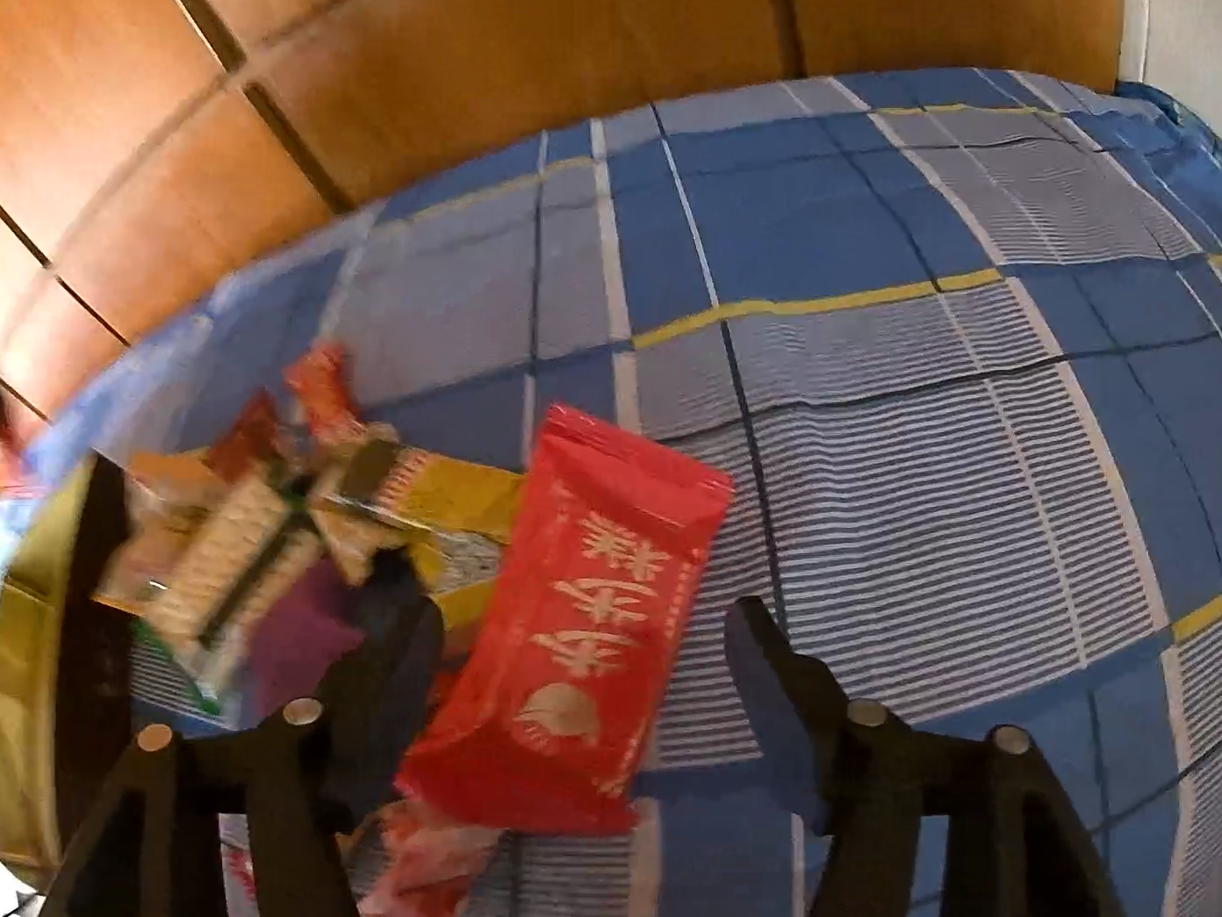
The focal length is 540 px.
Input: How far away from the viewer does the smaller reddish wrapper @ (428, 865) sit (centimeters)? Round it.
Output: 10cm
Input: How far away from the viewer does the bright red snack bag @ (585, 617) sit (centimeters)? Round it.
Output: 13cm
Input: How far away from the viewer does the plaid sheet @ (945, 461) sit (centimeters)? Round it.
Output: 14cm
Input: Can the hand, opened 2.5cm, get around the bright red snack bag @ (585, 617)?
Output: nope
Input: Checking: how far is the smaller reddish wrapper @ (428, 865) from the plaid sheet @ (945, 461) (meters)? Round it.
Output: 0.19m
